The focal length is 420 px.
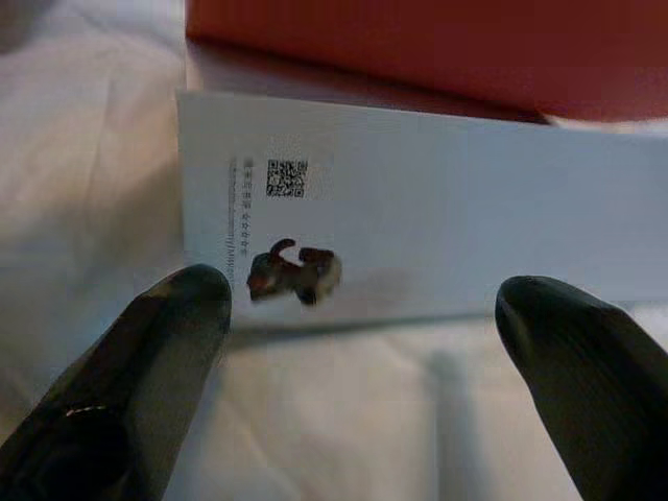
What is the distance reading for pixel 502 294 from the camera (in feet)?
0.324

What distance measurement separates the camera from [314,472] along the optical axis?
108 millimetres

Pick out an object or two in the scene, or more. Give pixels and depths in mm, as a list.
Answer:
- QR code [286, 179]: 105 mm

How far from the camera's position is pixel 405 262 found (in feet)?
0.397

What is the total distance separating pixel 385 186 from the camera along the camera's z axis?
0.373 ft

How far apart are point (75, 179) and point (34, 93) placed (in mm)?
38

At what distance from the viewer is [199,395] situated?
0.282 ft

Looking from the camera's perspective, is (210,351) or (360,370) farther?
(360,370)

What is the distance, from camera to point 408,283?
122 millimetres

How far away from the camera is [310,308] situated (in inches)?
4.74

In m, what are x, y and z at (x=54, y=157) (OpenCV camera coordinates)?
(-0.094, -0.030, 0.140)

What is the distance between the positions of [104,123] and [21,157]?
1.12 inches

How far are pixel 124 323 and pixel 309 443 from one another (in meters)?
0.062

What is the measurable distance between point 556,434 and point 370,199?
6.9cm

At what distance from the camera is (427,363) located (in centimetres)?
12.7

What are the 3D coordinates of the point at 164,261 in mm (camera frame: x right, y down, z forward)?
(-53, 5, 133)

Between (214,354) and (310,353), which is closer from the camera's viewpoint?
(214,354)
